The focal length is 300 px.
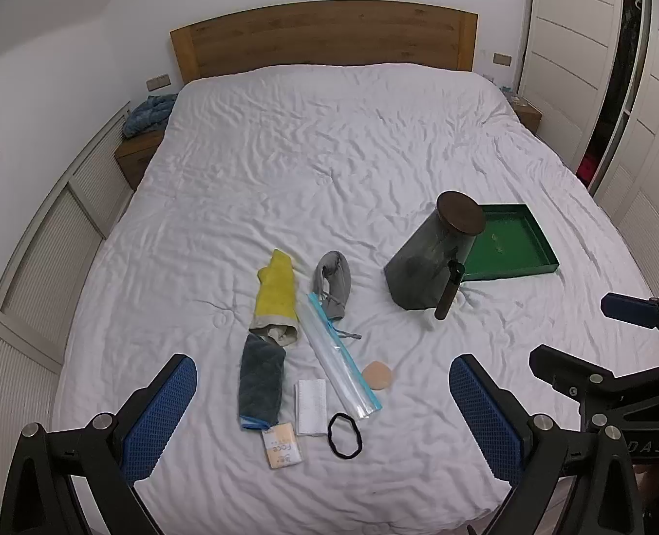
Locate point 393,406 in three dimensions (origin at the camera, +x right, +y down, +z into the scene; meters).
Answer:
(0.106, 0.228, 0.446)

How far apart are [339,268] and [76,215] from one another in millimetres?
1355

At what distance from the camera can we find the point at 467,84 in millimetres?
1114

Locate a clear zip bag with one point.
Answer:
(343, 358)

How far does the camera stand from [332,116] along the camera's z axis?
1021 mm

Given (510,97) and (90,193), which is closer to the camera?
(90,193)

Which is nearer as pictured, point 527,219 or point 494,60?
point 527,219

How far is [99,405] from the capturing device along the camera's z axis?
16.12 inches

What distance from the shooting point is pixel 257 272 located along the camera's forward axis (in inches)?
23.67

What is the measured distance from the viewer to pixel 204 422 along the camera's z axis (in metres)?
0.425

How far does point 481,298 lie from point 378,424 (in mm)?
321

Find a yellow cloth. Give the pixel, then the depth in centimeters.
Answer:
(275, 290), 55.5 centimeters

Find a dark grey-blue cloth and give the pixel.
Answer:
(261, 384)

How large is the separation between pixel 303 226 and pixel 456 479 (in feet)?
1.958

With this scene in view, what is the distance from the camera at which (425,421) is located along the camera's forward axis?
42.5 cm

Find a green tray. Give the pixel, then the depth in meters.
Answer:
(513, 241), 0.650 meters

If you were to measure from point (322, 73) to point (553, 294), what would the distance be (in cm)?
125.3

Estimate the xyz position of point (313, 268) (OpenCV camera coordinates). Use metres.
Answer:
(-0.032, 0.003, 0.599)

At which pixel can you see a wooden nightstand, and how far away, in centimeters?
(138, 148), 131.8 centimeters

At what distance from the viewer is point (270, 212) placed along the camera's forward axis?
0.710 m

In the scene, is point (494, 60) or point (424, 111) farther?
point (494, 60)

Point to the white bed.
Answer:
(328, 148)

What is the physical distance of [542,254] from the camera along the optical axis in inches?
24.33
